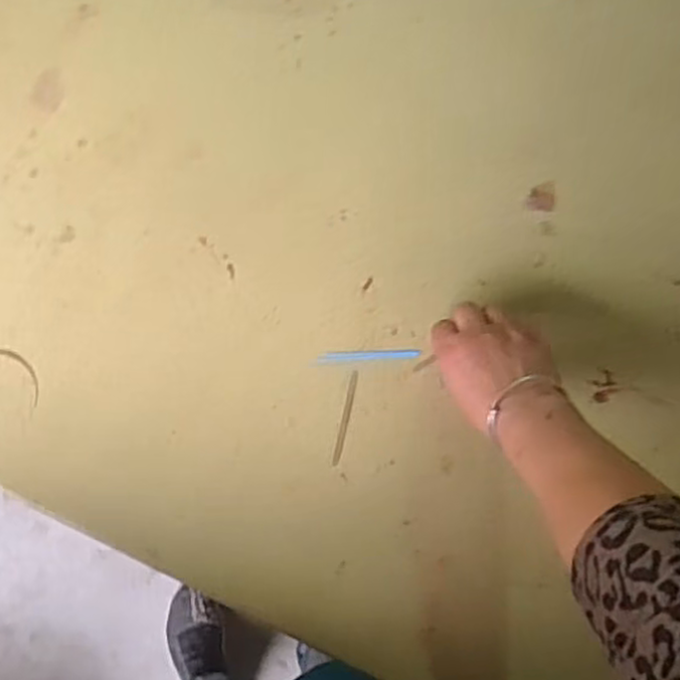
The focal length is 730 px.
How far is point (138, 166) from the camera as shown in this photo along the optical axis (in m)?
0.687

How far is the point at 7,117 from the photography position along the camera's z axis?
2.244 ft

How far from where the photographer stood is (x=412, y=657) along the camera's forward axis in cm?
63.2

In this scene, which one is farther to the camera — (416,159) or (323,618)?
(416,159)

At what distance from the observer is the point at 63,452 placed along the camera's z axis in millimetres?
647

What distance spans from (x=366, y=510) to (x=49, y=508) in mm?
287

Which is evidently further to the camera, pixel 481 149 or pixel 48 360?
pixel 481 149

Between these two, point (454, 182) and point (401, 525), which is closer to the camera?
point (401, 525)

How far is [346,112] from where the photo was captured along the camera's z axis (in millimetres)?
717

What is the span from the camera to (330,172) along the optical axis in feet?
2.300

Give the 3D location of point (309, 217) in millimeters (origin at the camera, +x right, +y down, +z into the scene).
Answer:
(-29, -114, 691)

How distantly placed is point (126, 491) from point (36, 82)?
1.296 ft

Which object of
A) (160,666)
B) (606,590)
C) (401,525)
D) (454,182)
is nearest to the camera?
(606,590)

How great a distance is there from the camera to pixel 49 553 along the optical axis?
4.239 ft

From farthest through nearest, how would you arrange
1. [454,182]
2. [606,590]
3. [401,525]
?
[454,182] > [401,525] > [606,590]

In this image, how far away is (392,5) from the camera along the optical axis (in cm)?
73.3

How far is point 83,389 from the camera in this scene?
0.656m

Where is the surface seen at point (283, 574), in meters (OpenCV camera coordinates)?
(-0.052, 0.214, 0.652)

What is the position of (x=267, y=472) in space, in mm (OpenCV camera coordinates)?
(-67, 121, 662)

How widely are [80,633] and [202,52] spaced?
41.09 inches

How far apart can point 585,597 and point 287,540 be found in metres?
0.314

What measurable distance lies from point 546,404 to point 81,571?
1.051 meters

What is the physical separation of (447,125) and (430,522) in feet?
1.245
